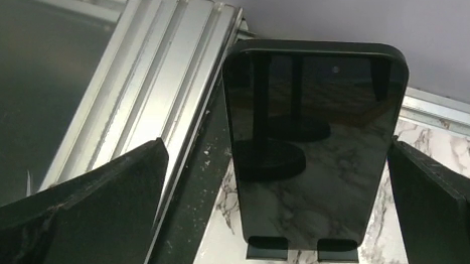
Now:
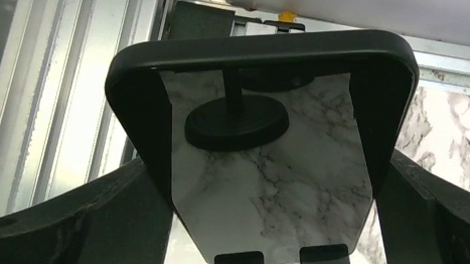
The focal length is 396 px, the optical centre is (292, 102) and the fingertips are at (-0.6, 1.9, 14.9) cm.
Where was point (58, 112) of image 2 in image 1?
[133, 112]
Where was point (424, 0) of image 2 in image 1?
[436, 60]
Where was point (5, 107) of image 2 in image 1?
[94, 102]
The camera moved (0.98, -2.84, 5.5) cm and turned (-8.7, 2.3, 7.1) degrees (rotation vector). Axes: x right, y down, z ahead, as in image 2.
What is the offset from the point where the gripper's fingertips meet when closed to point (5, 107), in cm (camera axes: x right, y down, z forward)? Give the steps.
Same point in image 1: (94, 102)
Lens distortion: small
Without the rotation = (94, 102) rotated by (8.7, -2.3, -7.1) degrees = (70, 67)
Disparity in x = 70 - 5 = 65 px
Pixels from centre = 70 - 292 = -222 px
Depth = (focal length * move right - pixels from centre * move ahead) / disparity = (396 * 0.98 - (-222) * 5.5) / 65 = (388.08 - (-1221)) / 65 = 1609.08 / 65 = 24.8 cm
Right of the camera ~ -18.3 cm
Down from the camera ~ 0.3 cm
From the fingertips = (right, down, depth) - fingertips = (-18.3, 0.3, 24.8) - (-0.6, 1.9, 14.9) = (-17.7, -1.6, 9.9) cm
Between the fingers? no
